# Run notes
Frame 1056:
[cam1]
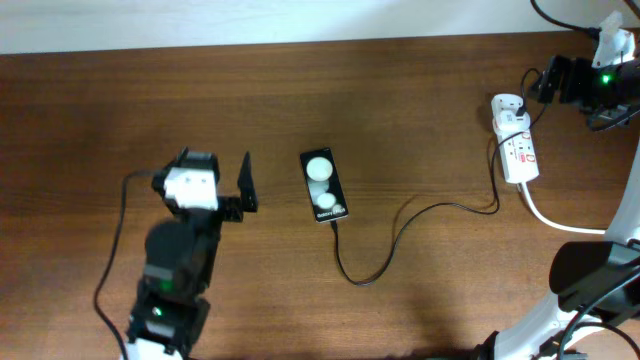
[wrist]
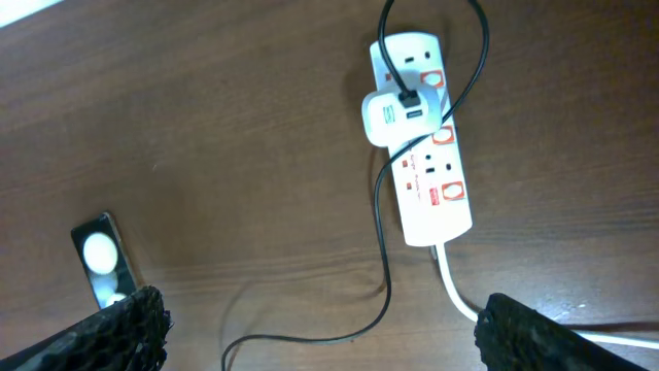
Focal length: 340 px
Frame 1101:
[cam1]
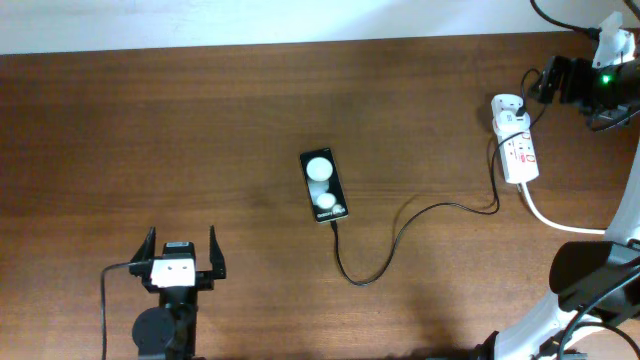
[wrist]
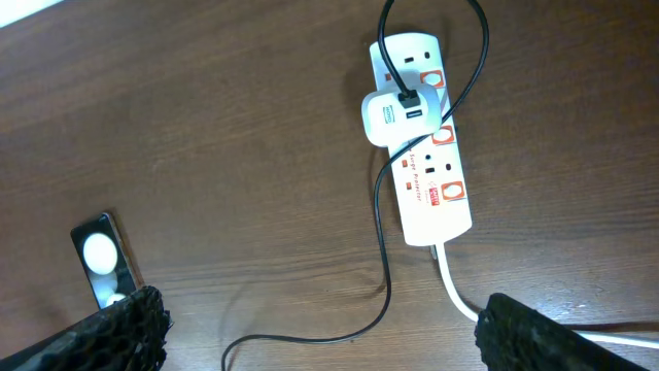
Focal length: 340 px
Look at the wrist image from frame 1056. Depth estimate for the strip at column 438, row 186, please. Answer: Estimated at 321mm.
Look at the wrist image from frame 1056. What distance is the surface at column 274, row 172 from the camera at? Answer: Roughly 390mm from the viewpoint.
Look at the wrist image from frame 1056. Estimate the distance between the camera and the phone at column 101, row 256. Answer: Depth: 443mm.
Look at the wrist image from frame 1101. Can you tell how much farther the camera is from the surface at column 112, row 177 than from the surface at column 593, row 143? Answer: Estimated 136mm.
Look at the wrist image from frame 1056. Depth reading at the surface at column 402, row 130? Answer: Maybe 298mm.
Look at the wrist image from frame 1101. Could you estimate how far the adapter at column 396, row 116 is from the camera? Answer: About 297mm from the camera.
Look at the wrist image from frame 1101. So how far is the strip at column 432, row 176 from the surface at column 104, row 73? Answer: Around 445mm.
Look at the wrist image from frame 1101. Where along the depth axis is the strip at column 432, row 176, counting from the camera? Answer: 322mm.
